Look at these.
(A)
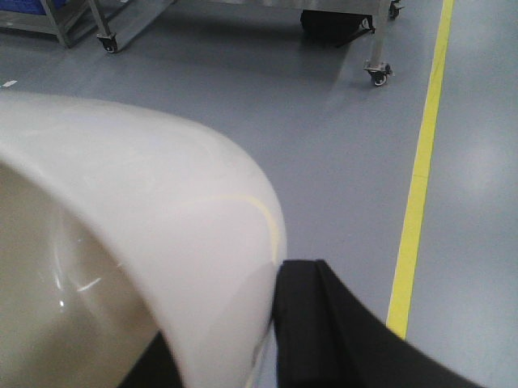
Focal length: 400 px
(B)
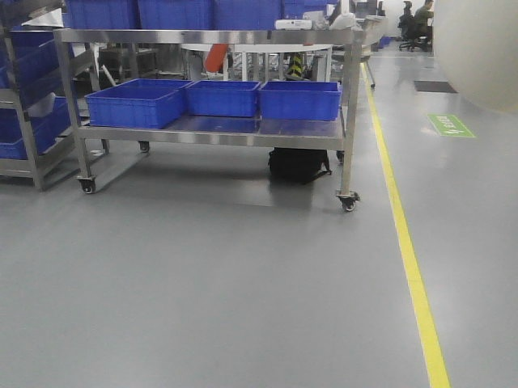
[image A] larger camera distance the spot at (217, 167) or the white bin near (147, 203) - the spot at (217, 167)
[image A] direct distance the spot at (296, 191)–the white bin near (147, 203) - 134 centimetres
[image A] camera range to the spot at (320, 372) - 8 centimetres
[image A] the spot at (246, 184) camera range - 13 centimetres
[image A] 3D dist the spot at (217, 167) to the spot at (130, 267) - 4 centimetres
